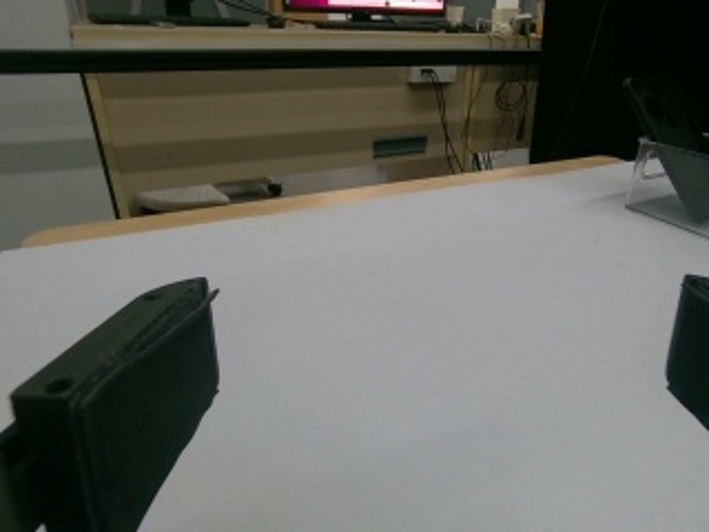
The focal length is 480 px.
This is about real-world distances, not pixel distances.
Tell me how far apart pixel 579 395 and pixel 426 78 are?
1.511 m

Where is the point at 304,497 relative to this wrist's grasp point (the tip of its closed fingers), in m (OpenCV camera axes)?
(-0.038, 0.087, 0.085)

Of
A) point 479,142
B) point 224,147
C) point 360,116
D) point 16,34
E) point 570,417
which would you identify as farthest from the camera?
point 479,142

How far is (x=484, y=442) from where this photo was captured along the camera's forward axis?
0.219 metres

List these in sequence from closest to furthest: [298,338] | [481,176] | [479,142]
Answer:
[298,338]
[481,176]
[479,142]

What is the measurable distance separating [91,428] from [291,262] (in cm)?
32.4

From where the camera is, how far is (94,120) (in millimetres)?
1280

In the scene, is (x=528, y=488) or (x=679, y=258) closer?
(x=528, y=488)

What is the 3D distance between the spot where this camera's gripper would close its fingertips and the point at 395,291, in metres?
0.231

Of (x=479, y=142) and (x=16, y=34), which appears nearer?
(x=16, y=34)

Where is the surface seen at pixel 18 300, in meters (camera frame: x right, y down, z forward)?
(-0.221, 0.023, 0.334)

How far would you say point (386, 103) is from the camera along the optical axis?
158.7cm

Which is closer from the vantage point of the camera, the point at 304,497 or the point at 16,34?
the point at 304,497

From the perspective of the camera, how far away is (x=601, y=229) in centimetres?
43.7

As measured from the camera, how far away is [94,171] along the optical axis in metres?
1.324

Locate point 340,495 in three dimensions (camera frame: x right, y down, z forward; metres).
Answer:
(-0.006, 0.094, 0.197)

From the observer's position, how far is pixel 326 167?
161.5 cm

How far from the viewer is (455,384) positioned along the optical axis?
0.254 metres

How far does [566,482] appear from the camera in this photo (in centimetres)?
19.8

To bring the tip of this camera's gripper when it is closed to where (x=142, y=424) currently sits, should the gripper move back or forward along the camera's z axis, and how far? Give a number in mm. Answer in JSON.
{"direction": "back", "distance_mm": 43}

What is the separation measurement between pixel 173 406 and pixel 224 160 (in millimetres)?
1487

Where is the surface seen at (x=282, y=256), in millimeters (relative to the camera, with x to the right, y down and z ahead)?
(-57, -8, 393)

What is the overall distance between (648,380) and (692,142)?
352 millimetres

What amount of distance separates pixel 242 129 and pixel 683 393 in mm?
1485

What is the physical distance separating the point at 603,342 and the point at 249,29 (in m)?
1.418

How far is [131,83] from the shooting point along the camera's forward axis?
1.291 metres

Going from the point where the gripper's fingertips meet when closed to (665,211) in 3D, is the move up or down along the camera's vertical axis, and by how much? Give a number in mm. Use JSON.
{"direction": "up", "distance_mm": 61}
